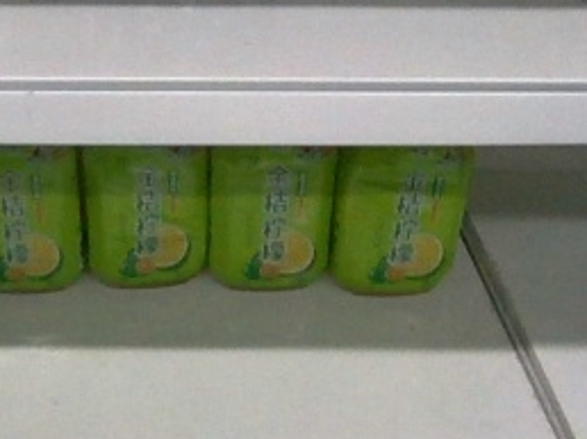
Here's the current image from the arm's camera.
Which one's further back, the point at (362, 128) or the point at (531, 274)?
The point at (531, 274).
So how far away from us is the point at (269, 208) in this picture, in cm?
70.8 centimeters.
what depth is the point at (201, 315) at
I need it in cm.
73.0 centimeters.
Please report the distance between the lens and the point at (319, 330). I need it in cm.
72.9 centimeters.
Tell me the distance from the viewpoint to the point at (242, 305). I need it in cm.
74.5 centimeters.
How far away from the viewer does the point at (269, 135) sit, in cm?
49.8 centimeters.
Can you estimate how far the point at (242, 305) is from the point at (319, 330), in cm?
6.6 centimeters.
